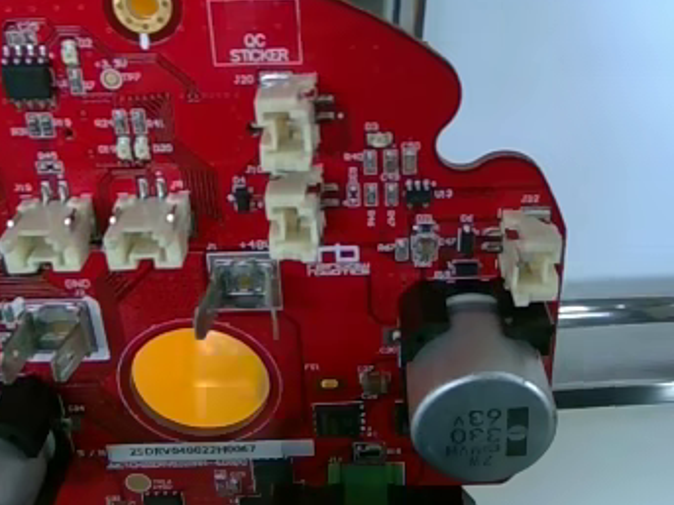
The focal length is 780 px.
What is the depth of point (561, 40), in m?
0.228
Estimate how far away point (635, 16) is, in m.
0.228
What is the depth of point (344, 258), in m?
0.096
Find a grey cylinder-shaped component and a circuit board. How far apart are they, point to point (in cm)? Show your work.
Grey cylinder-shaped component: pixel (472, 399), depth ≈ 8.5 cm
Circuit board: pixel (114, 160), depth ≈ 8.9 cm
Gap across the image ≈ 4.9 cm
Depth gap = 8.9 − 8.5 = 0.4 cm
Distance = √(gap across the image² + depth gap²) = √(4.9² + 0.4²) = 4.9 cm
